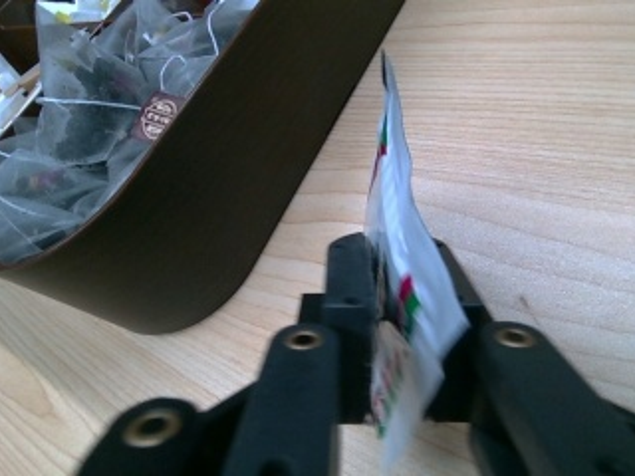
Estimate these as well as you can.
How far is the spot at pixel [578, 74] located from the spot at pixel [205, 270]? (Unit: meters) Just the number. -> 0.158
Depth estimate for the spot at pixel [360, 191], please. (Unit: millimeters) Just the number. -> 172
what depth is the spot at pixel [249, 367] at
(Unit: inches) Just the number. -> 6.1
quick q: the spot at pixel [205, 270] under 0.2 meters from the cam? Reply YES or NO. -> YES
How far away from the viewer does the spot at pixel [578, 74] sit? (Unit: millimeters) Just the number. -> 156
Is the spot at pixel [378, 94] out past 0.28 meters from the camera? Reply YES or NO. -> NO
